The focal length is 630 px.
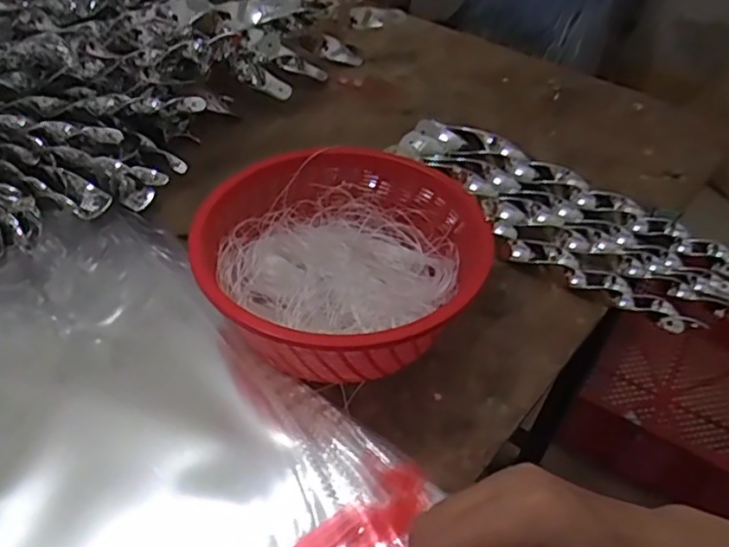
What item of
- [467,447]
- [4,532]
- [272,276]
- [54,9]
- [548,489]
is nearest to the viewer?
[548,489]

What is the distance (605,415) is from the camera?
1.114 metres

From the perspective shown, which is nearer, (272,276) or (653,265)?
(272,276)

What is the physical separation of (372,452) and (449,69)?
1.622 feet

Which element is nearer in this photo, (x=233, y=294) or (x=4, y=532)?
(x=4, y=532)

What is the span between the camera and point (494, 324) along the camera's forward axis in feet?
1.472

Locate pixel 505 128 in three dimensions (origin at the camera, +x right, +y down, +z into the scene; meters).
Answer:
(0.139, -0.143, 0.655)

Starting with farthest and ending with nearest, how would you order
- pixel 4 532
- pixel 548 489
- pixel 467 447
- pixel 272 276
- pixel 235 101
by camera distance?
pixel 235 101 → pixel 272 276 → pixel 467 447 → pixel 4 532 → pixel 548 489

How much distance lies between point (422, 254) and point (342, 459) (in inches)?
6.62

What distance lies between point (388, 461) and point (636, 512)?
0.130m

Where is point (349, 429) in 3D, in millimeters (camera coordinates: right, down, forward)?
(-9, 93, 368)

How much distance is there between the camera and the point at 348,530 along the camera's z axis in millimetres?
317

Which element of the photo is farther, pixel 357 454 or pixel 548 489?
pixel 357 454

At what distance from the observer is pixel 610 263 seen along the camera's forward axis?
1.610 ft

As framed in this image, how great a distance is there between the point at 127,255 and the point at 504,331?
28.8 cm

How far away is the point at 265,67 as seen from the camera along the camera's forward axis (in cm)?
62.8

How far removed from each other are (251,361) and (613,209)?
322 mm

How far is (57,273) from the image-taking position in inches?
18.98

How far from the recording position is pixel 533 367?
42.3 cm

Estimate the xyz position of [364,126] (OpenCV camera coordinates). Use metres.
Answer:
(-0.001, -0.141, 0.626)

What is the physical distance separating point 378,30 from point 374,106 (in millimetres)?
111

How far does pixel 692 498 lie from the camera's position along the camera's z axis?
110.1cm

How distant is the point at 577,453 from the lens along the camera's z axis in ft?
3.763
